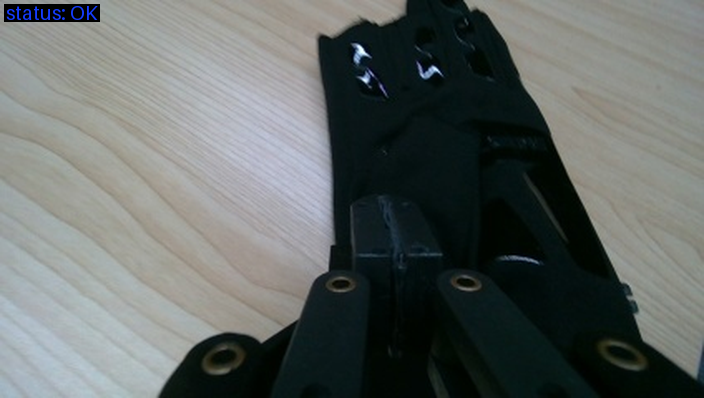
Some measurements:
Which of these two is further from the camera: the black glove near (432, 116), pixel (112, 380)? the black glove near (432, 116)
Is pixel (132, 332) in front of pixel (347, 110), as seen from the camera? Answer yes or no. yes
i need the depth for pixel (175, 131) around 15.9 cm
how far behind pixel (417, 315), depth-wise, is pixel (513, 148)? around 6.8 cm
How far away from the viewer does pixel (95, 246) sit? around 13.4 cm
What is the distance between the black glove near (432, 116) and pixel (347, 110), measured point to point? around 3.6 cm
